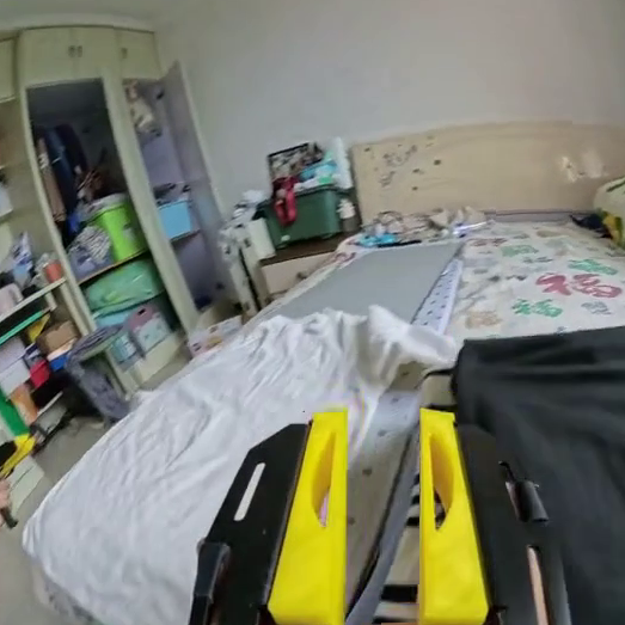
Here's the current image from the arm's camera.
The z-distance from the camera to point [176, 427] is 51.9 centimeters.
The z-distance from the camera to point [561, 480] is 13.6 centimeters.
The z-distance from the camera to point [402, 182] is 207.5 centimeters.
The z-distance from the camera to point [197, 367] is 74.8 centimeters.
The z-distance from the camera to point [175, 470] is 41.0 centimeters.
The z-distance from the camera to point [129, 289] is 228.0 centimeters.
